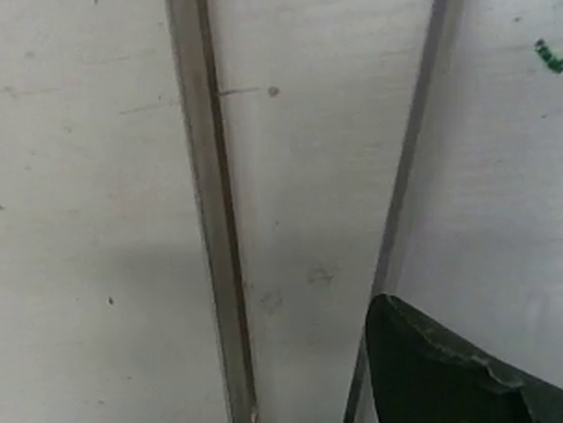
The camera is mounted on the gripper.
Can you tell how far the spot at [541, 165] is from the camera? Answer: 17.0 centimeters
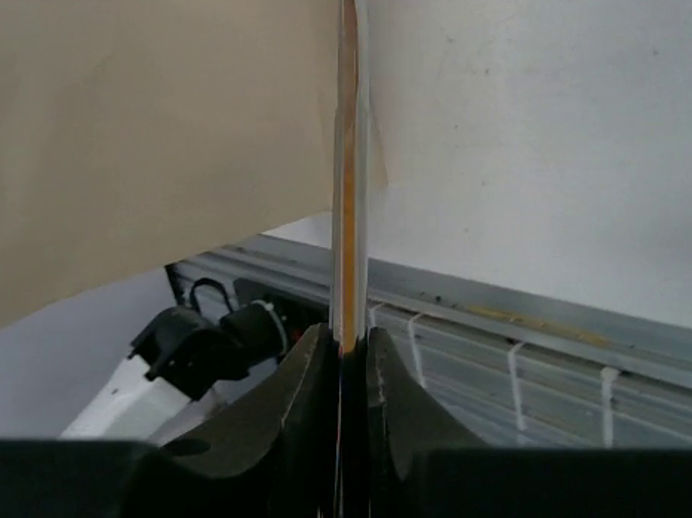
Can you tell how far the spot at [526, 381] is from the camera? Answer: 38.7 centimeters
